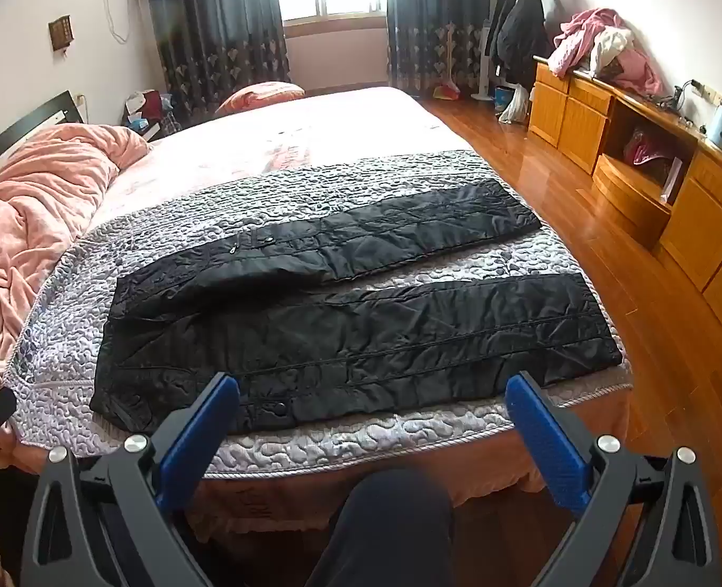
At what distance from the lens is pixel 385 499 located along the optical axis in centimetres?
32.5

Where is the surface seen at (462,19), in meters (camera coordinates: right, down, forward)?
(1.040, -2.868, 2.381)

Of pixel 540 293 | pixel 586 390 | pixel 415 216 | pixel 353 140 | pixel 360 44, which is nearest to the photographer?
pixel 586 390

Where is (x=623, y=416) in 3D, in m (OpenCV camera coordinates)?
(0.524, 0.253, 0.458)

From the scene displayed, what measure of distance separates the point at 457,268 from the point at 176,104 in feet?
11.283

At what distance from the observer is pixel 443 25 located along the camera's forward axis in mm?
2433

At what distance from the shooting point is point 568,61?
52.94 inches

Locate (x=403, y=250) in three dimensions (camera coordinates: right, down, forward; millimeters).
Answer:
(79, -79, 601)

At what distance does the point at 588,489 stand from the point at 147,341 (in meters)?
0.634

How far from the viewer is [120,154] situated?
1163mm

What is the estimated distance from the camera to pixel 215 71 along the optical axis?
2.454 m

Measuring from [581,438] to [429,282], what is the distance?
49.7 centimetres

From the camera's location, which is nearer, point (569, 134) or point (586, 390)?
point (586, 390)

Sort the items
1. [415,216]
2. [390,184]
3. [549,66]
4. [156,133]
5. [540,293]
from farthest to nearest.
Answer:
[156,133] > [549,66] > [390,184] > [415,216] > [540,293]

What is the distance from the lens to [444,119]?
8.139ft

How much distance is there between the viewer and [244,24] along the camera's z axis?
2.157 metres

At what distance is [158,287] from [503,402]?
657mm

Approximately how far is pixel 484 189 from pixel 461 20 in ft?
10.384

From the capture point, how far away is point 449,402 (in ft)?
1.423

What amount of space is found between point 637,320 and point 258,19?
363.6 cm

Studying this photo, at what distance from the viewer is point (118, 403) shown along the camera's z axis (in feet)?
1.431

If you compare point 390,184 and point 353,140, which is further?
point 353,140

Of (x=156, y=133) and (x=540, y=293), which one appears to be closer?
(x=540, y=293)
